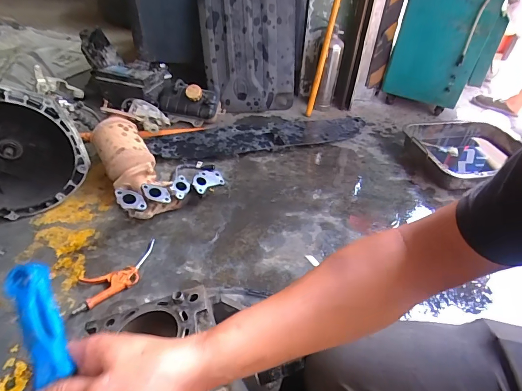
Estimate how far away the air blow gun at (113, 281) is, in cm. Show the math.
Edges: (69, 317), (154, 239)
Physical span ≈ 28.1 cm
Span in pixels = sqrt((154 - 69)^2 + (317 - 239)^2) = 115 px
Focal length ≈ 330 px
Depth = focal length * physical span / span in pixels = 330 * 28.1 / 115 = 80.6 cm
